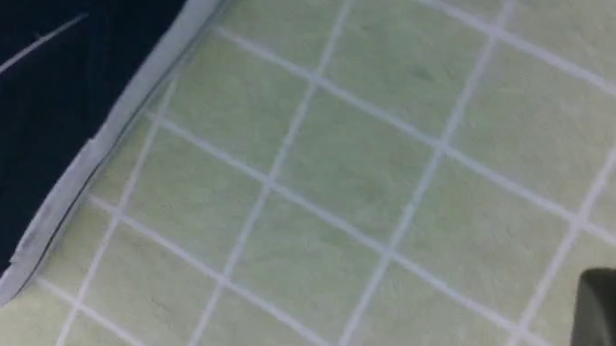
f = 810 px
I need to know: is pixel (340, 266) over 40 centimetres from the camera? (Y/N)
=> N
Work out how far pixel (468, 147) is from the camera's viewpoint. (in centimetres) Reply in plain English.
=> Pixel (468, 147) sits 26.5 centimetres from the camera.
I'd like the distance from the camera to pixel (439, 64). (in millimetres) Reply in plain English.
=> The distance from the camera to pixel (439, 64) is 266 millimetres.
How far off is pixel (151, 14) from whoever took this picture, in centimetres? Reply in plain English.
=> Pixel (151, 14) is at a depth of 27.3 centimetres.
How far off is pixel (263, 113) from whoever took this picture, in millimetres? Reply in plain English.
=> Pixel (263, 113) is at a depth of 289 millimetres.
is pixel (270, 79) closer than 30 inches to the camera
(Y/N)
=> Y
